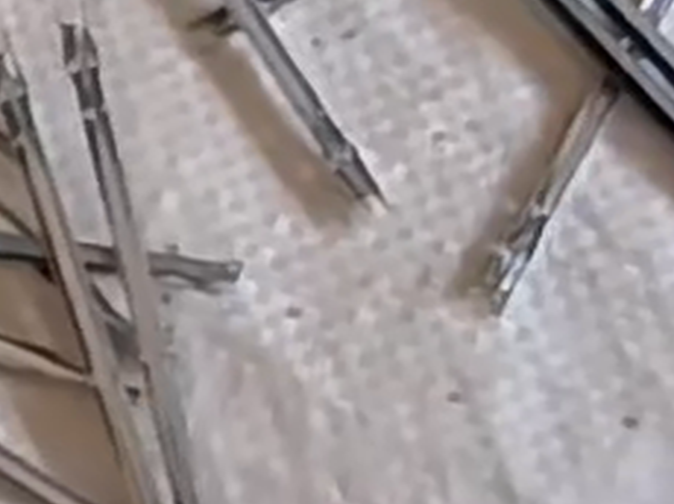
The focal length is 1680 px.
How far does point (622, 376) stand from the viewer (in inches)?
12.70

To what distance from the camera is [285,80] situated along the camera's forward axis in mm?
327

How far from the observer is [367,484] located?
1.037ft

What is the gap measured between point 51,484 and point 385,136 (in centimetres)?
9.3

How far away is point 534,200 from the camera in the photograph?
1.072ft

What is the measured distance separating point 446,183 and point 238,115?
43 mm

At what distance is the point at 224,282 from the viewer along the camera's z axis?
0.322 metres

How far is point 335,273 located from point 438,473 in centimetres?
4.2

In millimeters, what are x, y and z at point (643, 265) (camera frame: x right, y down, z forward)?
(58, 2, 327)

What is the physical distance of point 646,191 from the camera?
0.330 metres

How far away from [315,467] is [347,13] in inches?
3.53

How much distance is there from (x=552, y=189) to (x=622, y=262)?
19 millimetres

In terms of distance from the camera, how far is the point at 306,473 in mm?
317

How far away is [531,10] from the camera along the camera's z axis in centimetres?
33.4

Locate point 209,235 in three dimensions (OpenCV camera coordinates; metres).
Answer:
(-0.025, -0.003, 0.324)

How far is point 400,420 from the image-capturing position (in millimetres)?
318

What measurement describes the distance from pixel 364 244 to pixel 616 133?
2.12 inches

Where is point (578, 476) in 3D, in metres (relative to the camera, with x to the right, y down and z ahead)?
(0.044, 0.041, 0.319)
